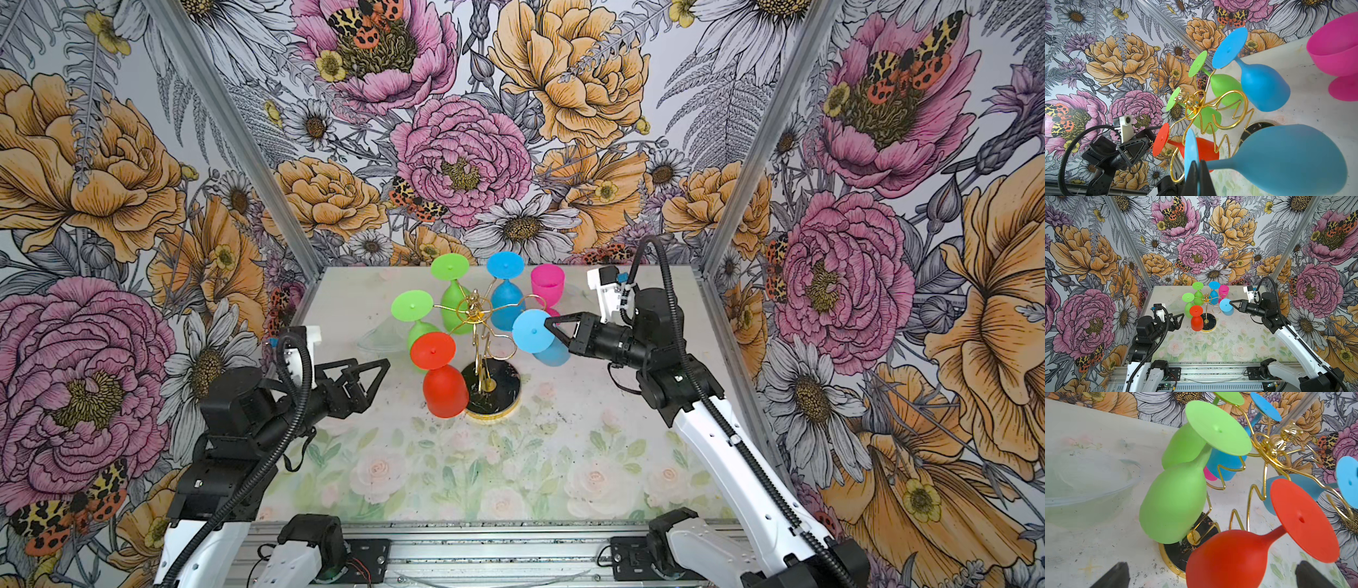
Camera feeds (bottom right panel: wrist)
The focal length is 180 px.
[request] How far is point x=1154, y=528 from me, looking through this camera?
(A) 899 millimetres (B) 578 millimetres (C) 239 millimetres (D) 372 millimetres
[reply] C
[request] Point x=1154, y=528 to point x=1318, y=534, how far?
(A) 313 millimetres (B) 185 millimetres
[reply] B
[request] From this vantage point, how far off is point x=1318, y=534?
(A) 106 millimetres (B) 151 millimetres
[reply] B
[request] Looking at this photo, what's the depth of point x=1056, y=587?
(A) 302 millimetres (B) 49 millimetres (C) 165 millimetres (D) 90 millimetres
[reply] A
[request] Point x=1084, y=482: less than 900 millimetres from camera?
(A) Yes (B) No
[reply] A
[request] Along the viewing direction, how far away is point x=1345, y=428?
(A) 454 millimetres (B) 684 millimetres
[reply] B
